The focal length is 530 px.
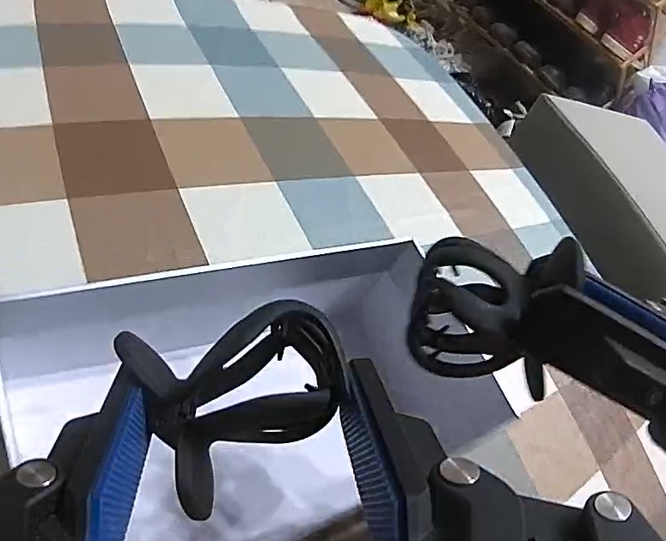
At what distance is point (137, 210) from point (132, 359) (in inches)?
7.02

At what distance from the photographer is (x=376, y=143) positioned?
15.66 inches

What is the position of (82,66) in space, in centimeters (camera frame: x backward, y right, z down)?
(-31.5, -16.8, -14.1)

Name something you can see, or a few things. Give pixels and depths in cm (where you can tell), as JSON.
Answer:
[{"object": "table", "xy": [217, 150], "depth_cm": 31.8}, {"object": "open grey box", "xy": [22, 308], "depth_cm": 14.8}, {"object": "black looped hair clip", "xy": [246, 387]}, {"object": "checked tablecloth", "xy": [108, 136], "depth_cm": 28.7}]

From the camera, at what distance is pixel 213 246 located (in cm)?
27.2

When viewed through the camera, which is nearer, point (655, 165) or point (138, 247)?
point (138, 247)

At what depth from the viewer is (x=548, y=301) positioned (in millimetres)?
121

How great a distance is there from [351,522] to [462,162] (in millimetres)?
318

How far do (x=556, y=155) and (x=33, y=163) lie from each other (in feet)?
1.593

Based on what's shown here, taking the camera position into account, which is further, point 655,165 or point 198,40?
point 655,165

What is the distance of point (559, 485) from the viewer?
0.902 ft

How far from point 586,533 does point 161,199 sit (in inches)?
10.19

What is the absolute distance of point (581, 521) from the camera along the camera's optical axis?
0.235ft

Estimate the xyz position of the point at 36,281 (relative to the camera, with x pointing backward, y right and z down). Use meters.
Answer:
(-0.214, -0.134, 0.006)

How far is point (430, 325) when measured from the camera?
5.80 inches

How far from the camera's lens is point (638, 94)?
1229 mm

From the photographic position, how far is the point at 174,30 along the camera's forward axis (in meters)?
0.388

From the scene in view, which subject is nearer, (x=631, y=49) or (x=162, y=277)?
(x=162, y=277)
